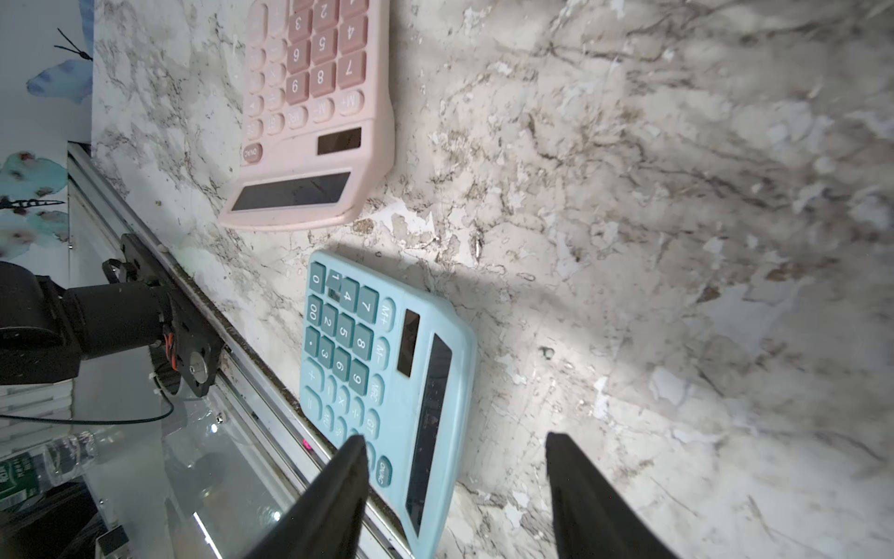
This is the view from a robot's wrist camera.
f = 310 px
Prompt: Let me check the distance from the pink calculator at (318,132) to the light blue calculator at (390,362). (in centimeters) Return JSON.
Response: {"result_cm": 12.2}

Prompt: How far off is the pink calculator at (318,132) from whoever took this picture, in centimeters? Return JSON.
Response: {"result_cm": 17.2}

